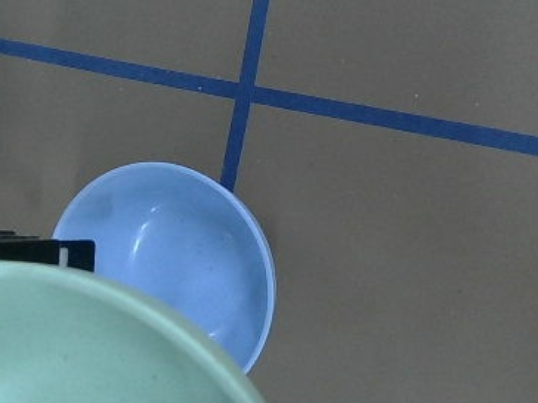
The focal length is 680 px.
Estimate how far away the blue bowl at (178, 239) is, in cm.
37.6
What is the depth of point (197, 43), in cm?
41.6
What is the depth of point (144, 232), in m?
0.413
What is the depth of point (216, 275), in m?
0.410
